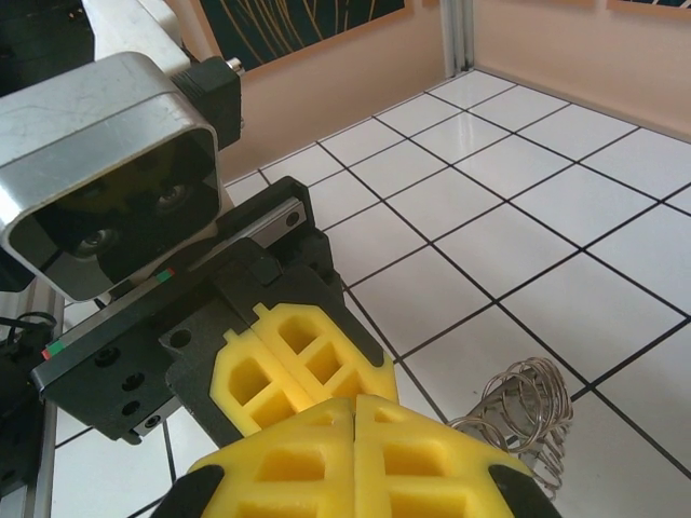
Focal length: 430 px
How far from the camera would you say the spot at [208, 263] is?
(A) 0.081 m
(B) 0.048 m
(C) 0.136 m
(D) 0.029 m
C
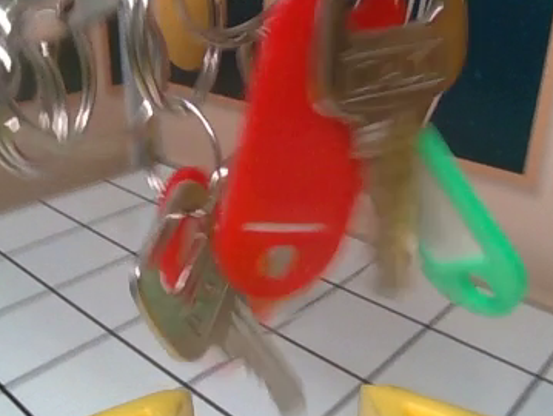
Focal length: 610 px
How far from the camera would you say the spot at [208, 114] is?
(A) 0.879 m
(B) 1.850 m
A
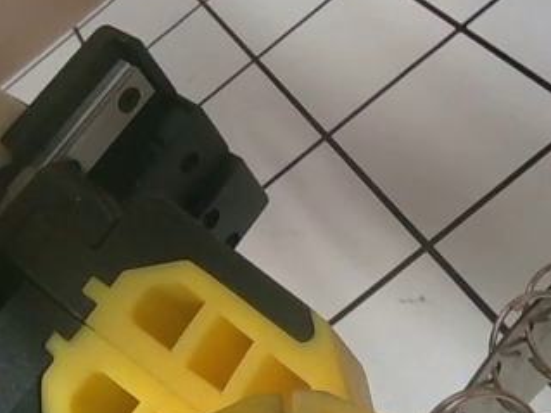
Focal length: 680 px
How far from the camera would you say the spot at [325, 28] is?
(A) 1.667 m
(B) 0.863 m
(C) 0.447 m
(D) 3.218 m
C
